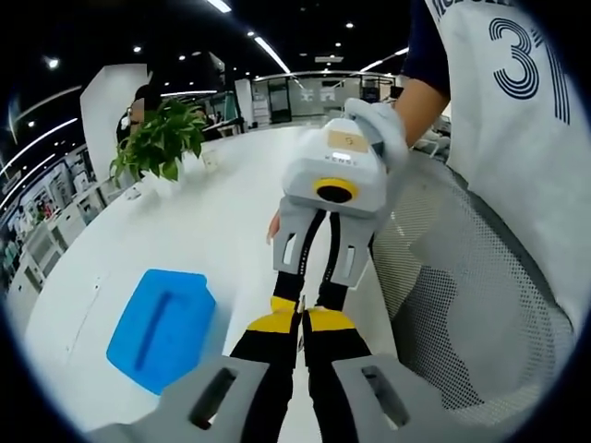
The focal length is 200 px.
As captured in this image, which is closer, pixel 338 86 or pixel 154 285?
pixel 154 285

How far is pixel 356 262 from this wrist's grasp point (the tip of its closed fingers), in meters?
0.064

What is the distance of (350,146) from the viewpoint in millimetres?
107

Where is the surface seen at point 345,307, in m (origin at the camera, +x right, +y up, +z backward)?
(0.060, -0.108, -0.226)

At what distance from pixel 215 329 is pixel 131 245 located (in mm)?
376

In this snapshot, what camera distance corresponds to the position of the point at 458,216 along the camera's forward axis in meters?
0.190

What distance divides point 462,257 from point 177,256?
0.473m

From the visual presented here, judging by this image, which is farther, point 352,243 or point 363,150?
point 352,243

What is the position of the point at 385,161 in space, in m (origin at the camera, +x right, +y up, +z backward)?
(0.062, 0.044, -0.123)

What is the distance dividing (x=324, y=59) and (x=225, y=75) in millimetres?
4488

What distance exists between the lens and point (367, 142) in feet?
0.359

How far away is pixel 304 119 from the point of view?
5589mm

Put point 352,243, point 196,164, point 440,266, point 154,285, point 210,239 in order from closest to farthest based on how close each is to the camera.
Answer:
point 352,243, point 440,266, point 154,285, point 210,239, point 196,164

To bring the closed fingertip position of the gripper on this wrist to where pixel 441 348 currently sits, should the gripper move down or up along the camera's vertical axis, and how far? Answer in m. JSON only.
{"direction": "down", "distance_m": 0.081}

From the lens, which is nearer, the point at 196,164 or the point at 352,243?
the point at 352,243

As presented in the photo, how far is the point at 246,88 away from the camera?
16.862 feet

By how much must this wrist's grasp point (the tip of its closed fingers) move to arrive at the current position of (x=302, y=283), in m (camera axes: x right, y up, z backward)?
(0.000, 0.007, -0.043)

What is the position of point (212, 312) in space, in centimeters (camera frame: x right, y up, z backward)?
(-11.8, -12.4, -23.0)

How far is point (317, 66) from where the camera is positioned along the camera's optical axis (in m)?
4.672

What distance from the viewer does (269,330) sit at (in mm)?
82

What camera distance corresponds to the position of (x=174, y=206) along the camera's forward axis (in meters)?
0.522

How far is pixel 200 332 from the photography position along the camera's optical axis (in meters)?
0.191

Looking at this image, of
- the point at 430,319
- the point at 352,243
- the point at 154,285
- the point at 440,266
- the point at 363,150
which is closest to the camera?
the point at 363,150

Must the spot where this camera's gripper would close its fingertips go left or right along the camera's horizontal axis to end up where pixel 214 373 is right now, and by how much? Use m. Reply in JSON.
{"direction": "left", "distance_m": 0.030}

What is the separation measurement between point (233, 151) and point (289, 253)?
1.039 m

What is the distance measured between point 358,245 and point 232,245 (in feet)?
0.854

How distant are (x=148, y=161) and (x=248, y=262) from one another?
479 mm
